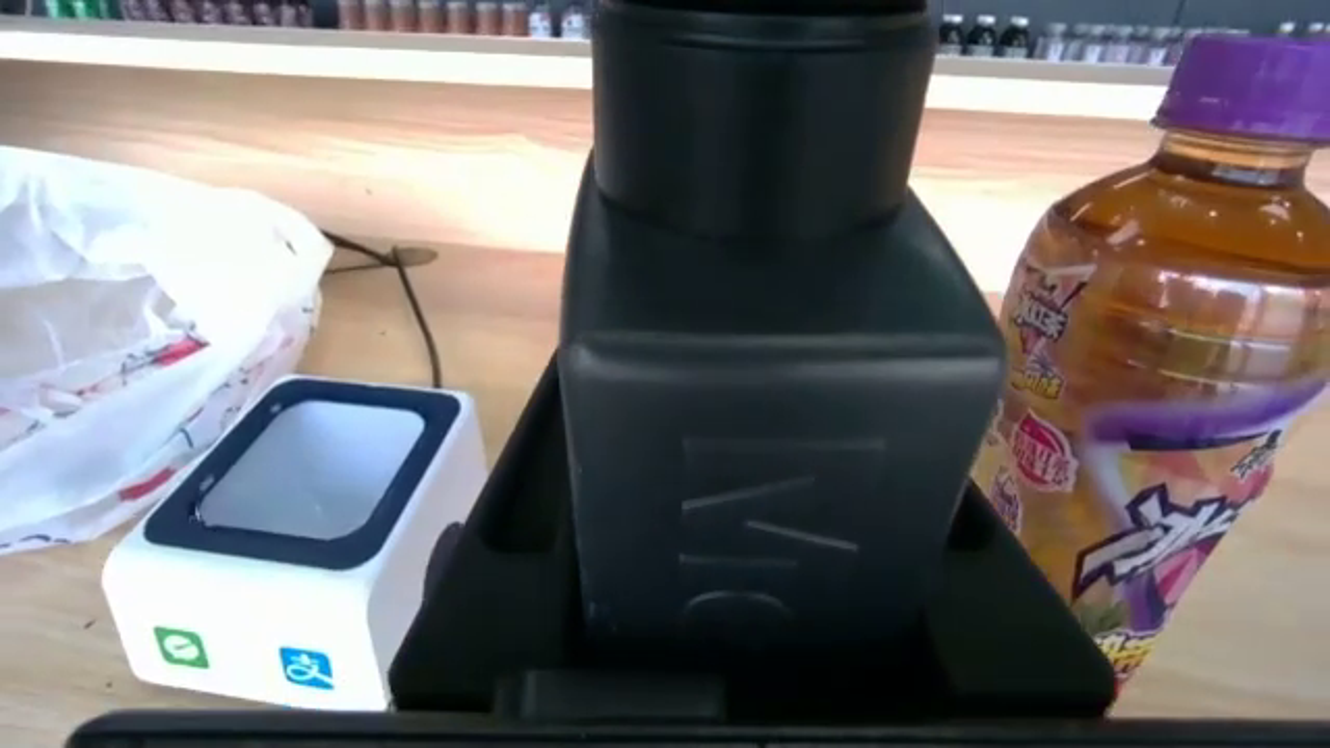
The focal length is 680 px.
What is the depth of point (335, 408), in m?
0.286
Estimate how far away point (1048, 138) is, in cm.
48.8
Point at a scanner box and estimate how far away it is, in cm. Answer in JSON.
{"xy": [264, 574], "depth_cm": 22.0}
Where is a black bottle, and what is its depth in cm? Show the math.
Location: (782, 341)
Opposite edges: (562, 334), (998, 334)
Size in pixels = 998 − 562 = 436 px
Actual size ≈ 3.7 cm
Depth = focal length × actual size ÷ size in pixels = 680 × 3.7 ÷ 436 = 5.8 cm
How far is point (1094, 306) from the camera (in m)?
0.143
